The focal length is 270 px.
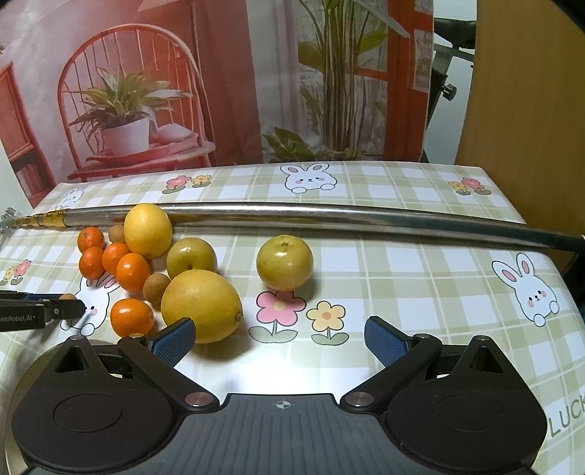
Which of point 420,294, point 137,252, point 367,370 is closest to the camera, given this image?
point 367,370

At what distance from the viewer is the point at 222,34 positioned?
0.426 metres

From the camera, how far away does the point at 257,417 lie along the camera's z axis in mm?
52

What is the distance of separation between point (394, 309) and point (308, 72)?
1.715ft

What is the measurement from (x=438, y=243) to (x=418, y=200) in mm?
89

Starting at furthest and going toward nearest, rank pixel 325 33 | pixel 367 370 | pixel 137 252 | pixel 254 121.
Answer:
pixel 254 121, pixel 325 33, pixel 137 252, pixel 367 370

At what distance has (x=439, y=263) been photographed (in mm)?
255

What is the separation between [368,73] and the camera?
481mm

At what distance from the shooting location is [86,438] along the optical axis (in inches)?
1.34

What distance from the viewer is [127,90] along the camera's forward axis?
49.3 cm

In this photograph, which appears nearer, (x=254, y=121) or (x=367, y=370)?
(x=367, y=370)

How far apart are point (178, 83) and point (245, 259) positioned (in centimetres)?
49.3

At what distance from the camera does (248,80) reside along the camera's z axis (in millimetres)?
512

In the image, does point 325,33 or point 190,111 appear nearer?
point 325,33

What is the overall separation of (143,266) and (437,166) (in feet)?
1.584

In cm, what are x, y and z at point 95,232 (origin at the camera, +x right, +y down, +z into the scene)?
(-24.2, -3.1, 29.9)

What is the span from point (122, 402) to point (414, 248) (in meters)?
0.292

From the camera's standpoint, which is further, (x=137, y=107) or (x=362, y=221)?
(x=137, y=107)

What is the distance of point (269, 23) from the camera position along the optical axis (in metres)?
0.412

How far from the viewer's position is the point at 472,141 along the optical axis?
403mm

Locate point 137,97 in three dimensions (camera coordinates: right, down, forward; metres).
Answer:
(-0.343, -0.383, 0.511)

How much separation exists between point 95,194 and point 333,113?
54.3 centimetres

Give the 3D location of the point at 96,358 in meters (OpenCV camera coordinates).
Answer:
(-0.056, 0.031, 0.065)
